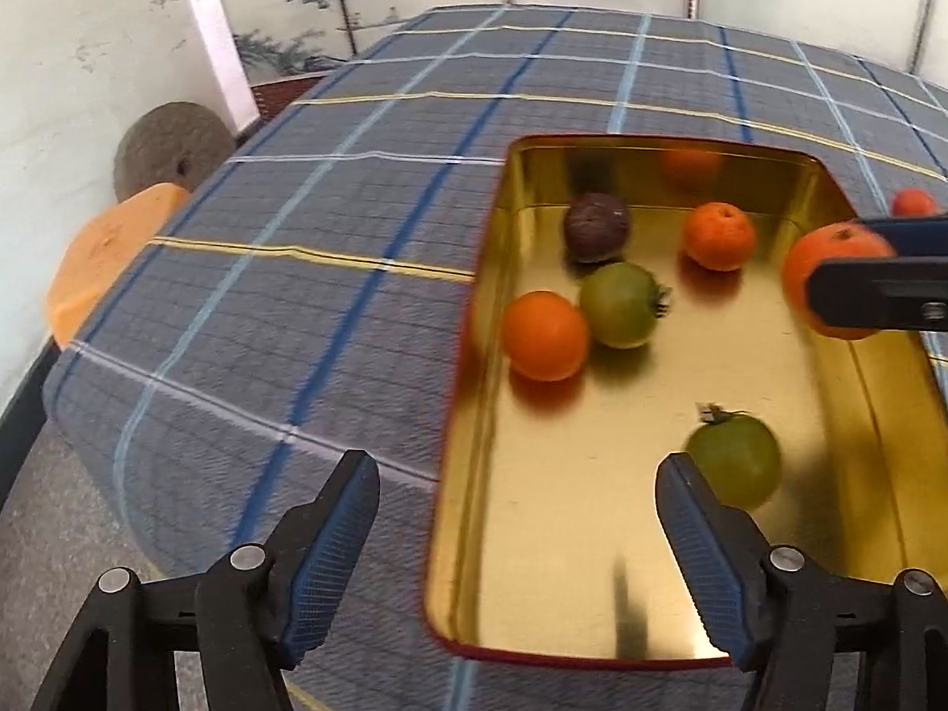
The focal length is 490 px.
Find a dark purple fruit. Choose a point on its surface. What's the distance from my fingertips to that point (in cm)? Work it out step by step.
Where the fingertips would meet: pixel (513, 456), depth ≈ 13.1 cm
Dark purple fruit: pixel (597, 226), depth ≈ 23.9 cm
Ahead = object depth - fingertip depth = 23.9 - 13.1 = 10.8 cm
Right of the fingertips ≈ 4.1 cm
Down from the fingertips ≈ -8.5 cm
Total distance = √(ahead² + right² + down²) = √(10.8² + 4.1² + (-8.5)²) = 14.3 cm
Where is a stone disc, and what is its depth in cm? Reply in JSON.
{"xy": [170, 145], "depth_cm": 119.2}
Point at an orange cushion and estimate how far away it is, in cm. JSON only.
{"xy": [104, 259], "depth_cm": 60.7}
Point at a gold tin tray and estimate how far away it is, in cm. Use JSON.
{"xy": [560, 587], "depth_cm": 15.6}
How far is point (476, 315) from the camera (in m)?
0.18
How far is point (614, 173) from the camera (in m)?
0.26
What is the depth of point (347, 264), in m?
0.27
